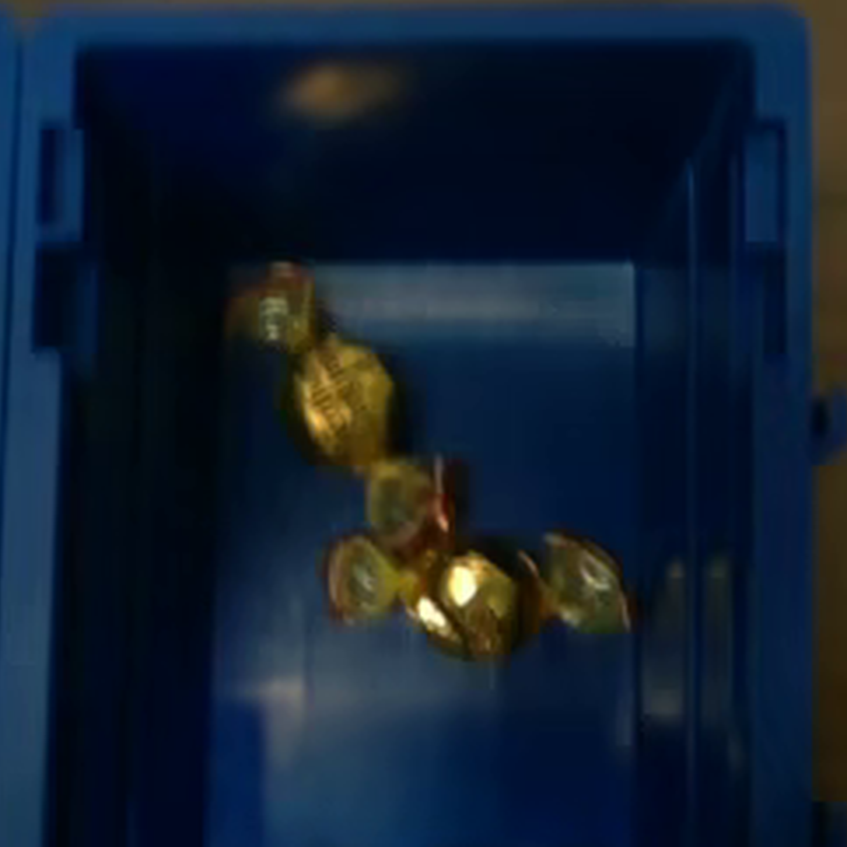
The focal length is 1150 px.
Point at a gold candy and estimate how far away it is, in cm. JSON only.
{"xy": [586, 593], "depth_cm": 21.4}
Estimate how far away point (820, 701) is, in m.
0.220
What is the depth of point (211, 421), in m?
0.216
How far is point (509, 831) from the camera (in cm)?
21.6
